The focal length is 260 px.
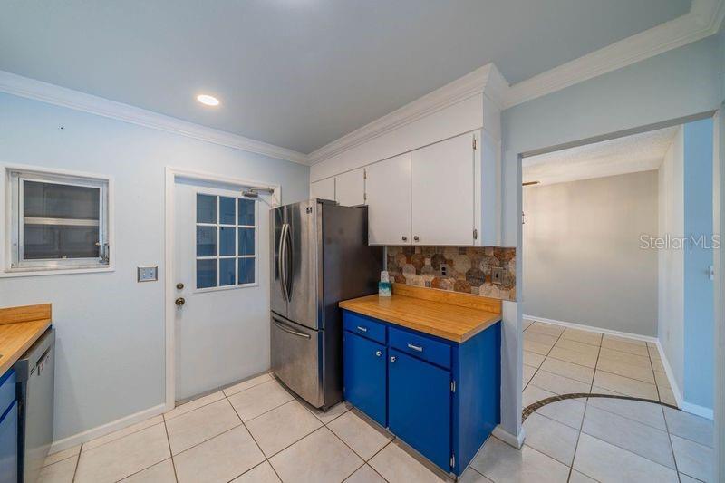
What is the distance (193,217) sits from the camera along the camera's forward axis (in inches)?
93.2

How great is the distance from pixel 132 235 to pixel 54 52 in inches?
45.7

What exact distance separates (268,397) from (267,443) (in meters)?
0.57

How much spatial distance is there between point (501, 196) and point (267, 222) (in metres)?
2.24

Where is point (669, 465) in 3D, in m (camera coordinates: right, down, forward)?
(1.93, 1.41, 1.62)

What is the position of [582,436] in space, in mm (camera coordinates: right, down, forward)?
(1601, 1419, 1878)

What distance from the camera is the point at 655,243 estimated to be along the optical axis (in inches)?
140

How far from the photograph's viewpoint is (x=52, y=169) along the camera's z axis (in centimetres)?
173

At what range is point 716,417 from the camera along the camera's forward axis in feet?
4.04

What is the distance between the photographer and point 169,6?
3.77 ft

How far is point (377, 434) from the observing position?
1891 mm

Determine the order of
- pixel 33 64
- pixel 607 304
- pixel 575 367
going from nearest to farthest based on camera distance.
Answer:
pixel 33 64, pixel 575 367, pixel 607 304

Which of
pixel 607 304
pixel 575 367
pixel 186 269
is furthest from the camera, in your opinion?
pixel 607 304

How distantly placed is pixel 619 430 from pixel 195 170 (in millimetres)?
4011

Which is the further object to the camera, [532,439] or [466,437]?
[532,439]

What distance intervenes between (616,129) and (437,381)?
178cm

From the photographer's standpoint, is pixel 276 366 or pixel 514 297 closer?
pixel 514 297

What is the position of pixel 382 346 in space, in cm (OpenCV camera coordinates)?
(15, 76, 187)

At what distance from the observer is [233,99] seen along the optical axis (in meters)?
1.88

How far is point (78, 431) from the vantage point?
5.92ft

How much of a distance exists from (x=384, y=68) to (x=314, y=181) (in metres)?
1.69

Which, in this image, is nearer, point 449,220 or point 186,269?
point 449,220

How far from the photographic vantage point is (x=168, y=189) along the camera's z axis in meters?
2.16
